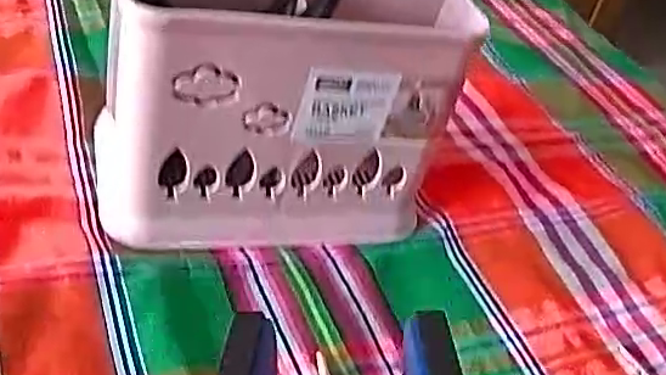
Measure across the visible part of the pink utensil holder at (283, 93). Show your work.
True size ≈ 14.2 cm
Opposite edges: (109, 41), (461, 89)
Apparent size = sqrt((461 - 109)^2 + (89 - 41)^2) = 355 px
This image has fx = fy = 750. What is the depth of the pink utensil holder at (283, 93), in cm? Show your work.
Depth = focal length * true size / apparent size = 750 * 14.2 / 355 = 30.0 cm
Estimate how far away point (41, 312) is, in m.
0.260
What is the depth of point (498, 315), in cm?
32.4
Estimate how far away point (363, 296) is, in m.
0.313
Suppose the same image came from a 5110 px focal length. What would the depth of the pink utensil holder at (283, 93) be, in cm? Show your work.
Depth = focal length * true size / apparent size = 5110 * 14.2 / 355 = 204.4 cm
